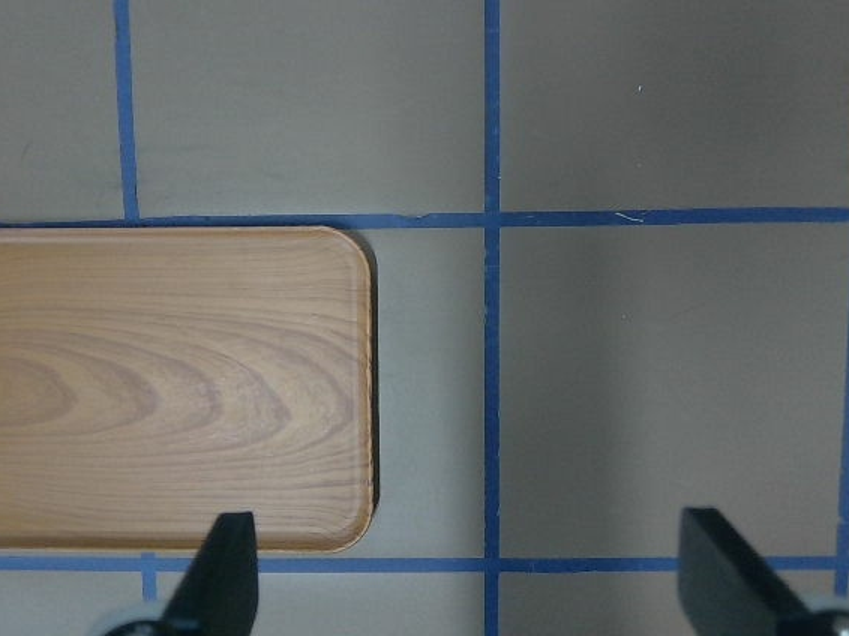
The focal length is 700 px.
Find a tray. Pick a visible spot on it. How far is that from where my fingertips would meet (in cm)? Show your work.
Where the fingertips would meet: at (463, 528), depth: about 16.0 cm
Tray: at (132, 384), depth: about 48.2 cm
Ahead = object depth - fingertip depth = 48.2 - 16.0 = 32.2 cm
Right of the fingertips: about -20.4 cm
Down from the fingertips: about 1.6 cm
Total distance = sqrt(ahead^2 + right^2 + down^2) = sqrt(32.2^2 + (-20.4)^2 + 1.6^2) = 38.2 cm
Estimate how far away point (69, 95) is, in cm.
46.7
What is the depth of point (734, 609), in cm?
12.2
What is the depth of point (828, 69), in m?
0.452
